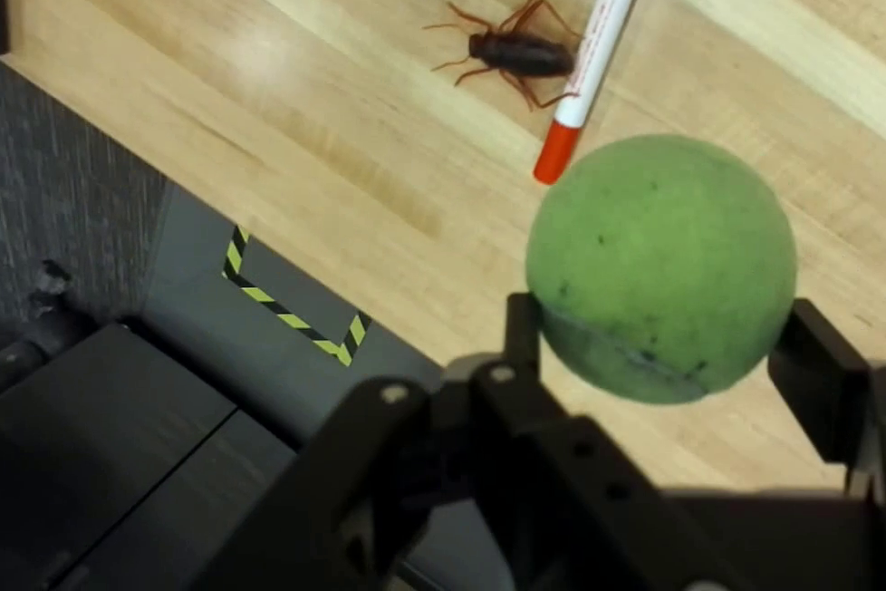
width of the green tennis ball at pixel 660,254?
Answer:
0.06 metres.
Say the depth of the red-capped white marker at pixel 596,53.
Answer:
0.32 metres.
distance camera the green tennis ball at pixel 660,254
Answer:
0.14 metres.
What is the true 3D distance from the green tennis ball at pixel 660,254 to the red-capped white marker at pixel 596,53?
Answer:
0.21 metres.
